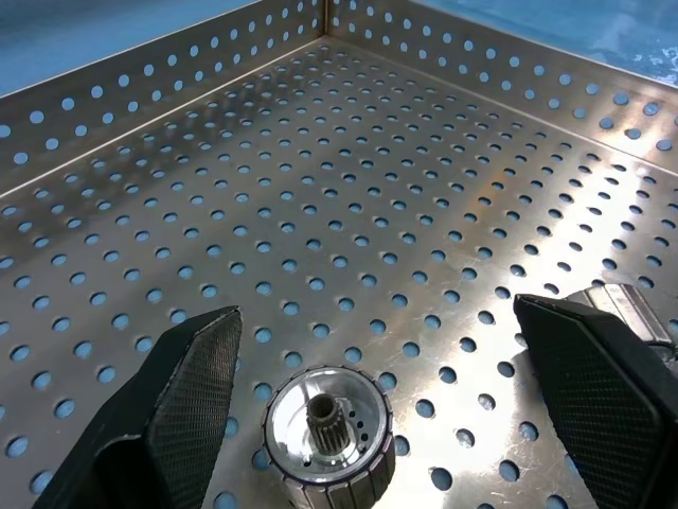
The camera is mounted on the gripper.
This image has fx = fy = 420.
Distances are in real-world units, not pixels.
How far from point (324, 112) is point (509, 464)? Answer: 259mm
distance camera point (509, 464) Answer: 170mm
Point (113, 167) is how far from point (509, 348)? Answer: 260mm
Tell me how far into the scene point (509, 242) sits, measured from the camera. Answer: 247mm
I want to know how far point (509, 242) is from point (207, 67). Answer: 247mm
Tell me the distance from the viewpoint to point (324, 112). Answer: 319mm
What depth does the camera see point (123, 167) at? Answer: 270mm
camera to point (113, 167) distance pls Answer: 270mm
